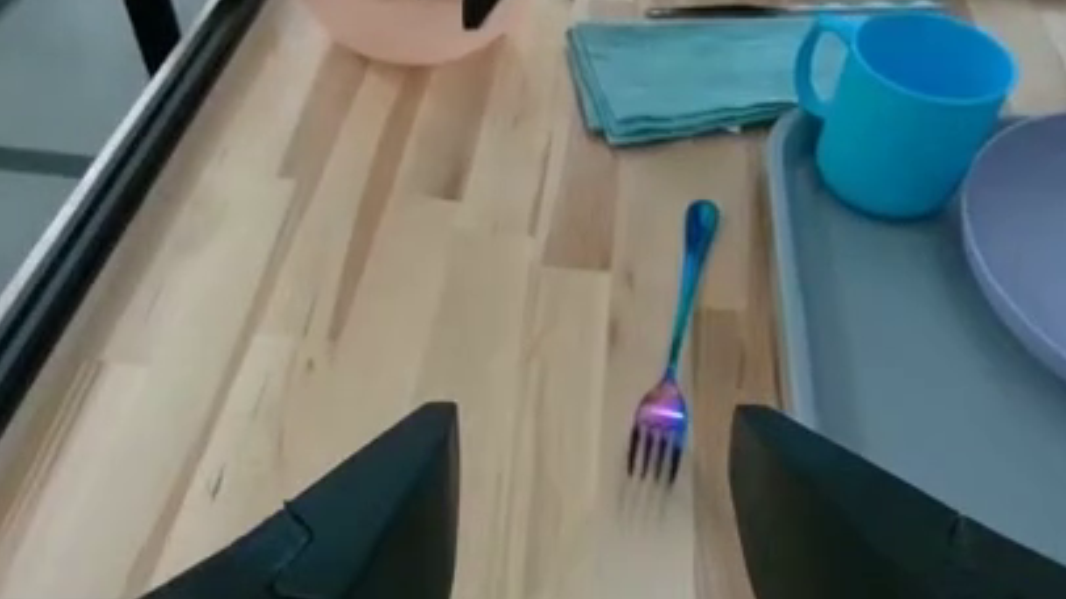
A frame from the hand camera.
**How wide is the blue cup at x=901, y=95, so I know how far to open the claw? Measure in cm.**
approx. 9.1 cm

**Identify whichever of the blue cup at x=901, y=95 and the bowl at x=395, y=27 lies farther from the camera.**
the bowl

